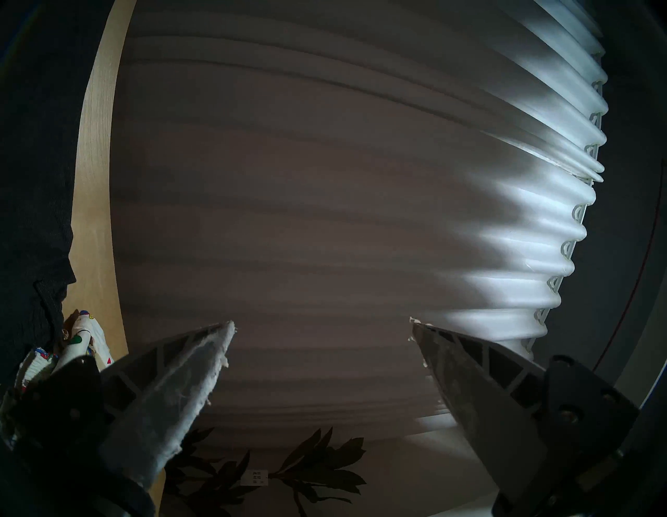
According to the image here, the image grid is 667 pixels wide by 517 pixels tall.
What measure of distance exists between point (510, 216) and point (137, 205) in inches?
61.54

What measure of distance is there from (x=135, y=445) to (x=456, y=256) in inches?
50.42

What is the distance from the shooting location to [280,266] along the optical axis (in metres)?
1.003

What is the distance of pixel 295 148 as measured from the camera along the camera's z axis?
2.788 feet

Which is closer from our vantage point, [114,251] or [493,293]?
[114,251]

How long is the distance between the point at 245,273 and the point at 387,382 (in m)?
0.946

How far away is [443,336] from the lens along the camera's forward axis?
91mm

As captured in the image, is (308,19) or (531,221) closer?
(308,19)

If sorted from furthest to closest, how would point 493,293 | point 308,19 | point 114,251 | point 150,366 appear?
point 493,293
point 114,251
point 308,19
point 150,366

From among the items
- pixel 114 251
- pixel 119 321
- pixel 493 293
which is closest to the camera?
pixel 119 321

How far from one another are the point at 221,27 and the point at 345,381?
151.3cm

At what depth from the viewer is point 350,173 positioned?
0.918m

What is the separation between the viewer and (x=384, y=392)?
1.322 metres

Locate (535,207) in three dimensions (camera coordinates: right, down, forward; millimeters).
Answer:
(1053, -250, 1158)

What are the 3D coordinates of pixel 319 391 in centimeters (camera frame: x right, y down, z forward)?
(-4.1, 67.2, 122.3)

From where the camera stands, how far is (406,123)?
889 mm

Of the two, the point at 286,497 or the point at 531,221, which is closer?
the point at 286,497

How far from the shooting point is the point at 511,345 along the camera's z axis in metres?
1.524

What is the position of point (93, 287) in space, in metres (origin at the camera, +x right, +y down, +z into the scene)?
(-0.342, 0.045, 0.319)

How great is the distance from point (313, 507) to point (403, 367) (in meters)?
0.821

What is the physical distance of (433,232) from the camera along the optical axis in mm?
1103

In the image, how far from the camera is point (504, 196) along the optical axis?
1106mm

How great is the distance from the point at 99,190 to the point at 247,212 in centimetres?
59.7
